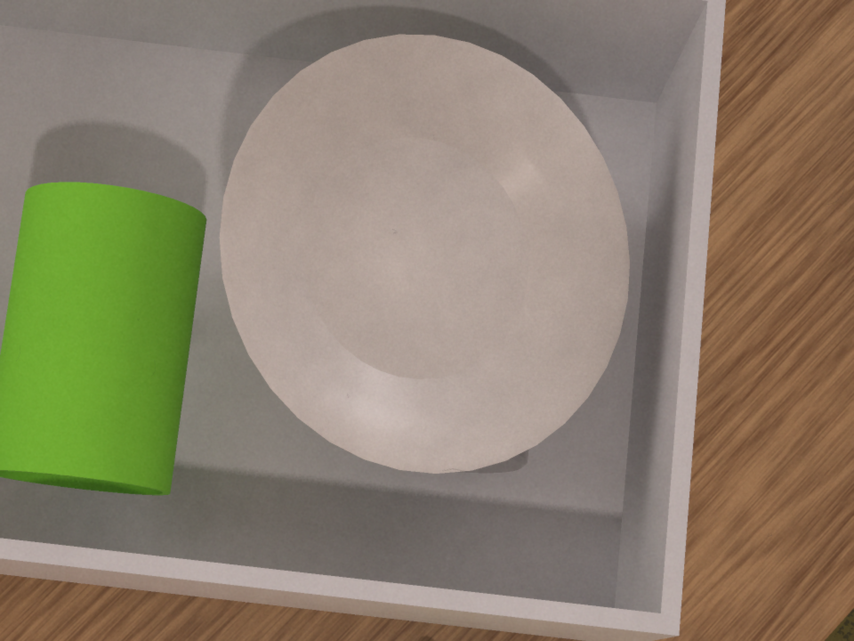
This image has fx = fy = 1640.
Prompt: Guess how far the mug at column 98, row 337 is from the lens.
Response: The distance between the lens and the mug at column 98, row 337 is 24.7 inches.

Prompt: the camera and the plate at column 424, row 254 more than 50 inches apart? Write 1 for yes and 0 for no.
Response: 0

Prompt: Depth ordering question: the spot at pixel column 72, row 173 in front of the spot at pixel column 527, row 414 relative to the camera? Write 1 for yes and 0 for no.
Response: 0

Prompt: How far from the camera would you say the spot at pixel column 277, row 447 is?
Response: The range from the camera to the spot at pixel column 277, row 447 is 28.8 inches.

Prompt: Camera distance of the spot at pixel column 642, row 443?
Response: The camera sees the spot at pixel column 642, row 443 at a depth of 27.4 inches.

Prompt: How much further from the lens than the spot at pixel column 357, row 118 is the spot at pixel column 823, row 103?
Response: The camera's distance to the spot at pixel column 823, row 103 is greater than its distance to the spot at pixel column 357, row 118 by 5.7 inches.

